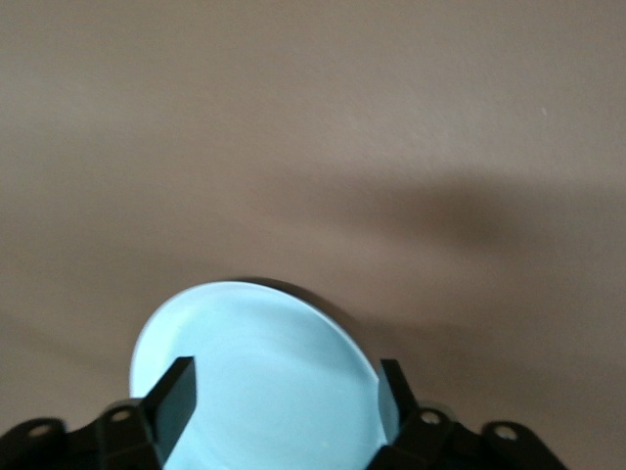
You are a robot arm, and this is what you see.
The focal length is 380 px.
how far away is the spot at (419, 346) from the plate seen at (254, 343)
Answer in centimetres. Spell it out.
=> Ten centimetres.
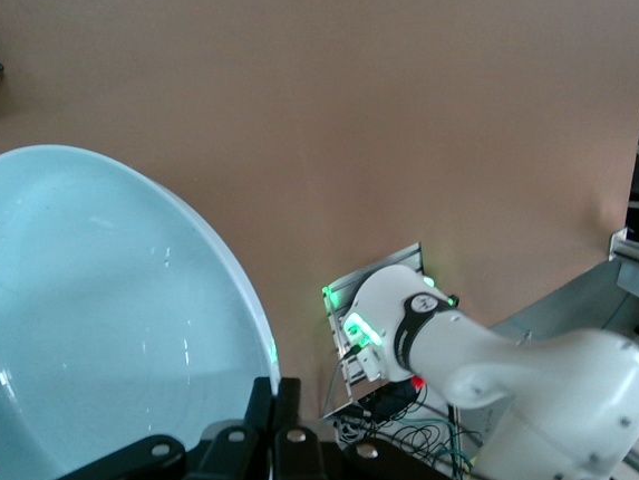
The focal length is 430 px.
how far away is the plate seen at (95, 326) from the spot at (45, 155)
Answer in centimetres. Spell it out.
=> Eight centimetres.
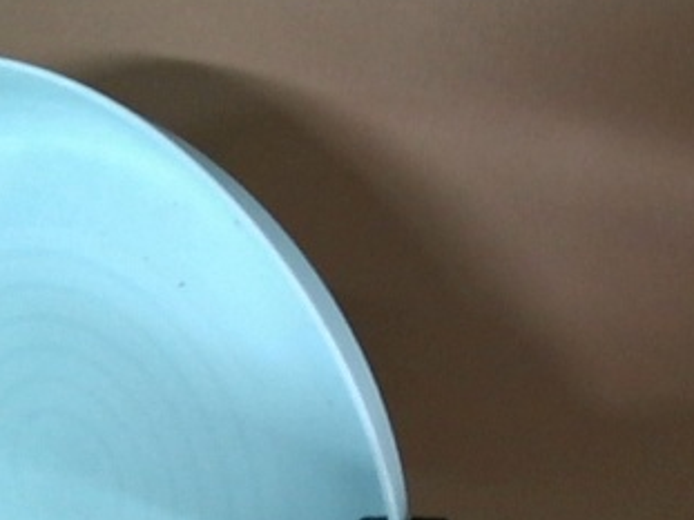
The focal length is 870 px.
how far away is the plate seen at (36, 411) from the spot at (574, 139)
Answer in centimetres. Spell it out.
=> Fourteen centimetres.
